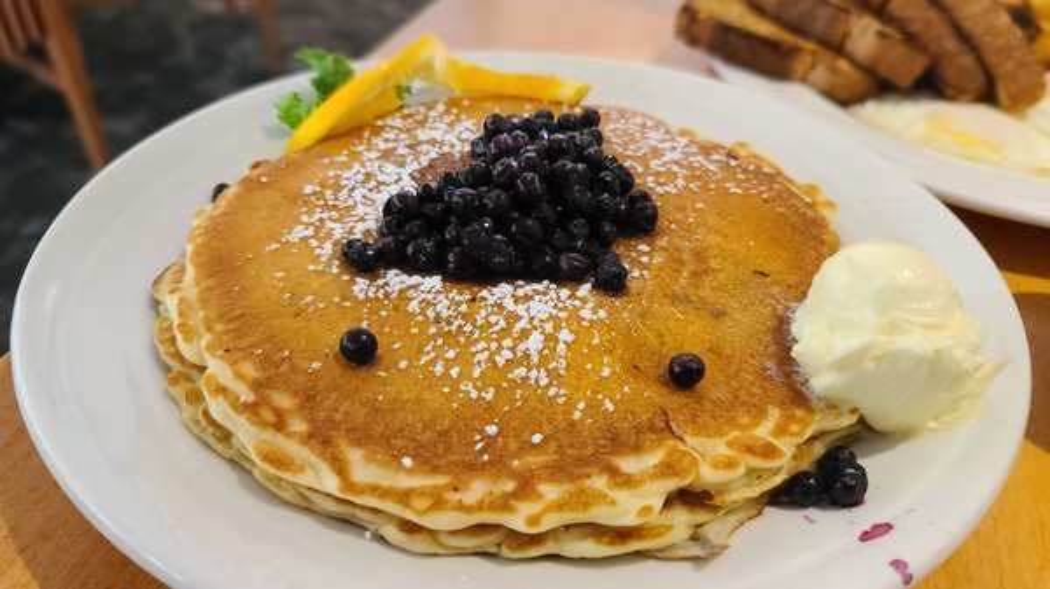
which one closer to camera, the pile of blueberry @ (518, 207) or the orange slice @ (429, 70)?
the pile of blueberry
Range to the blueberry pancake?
310 millimeters
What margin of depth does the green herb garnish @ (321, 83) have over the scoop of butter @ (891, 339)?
120 millimeters
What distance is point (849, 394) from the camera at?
302 millimeters
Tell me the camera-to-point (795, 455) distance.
306 millimeters
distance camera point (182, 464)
298 millimeters
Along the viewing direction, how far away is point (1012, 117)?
462 millimeters
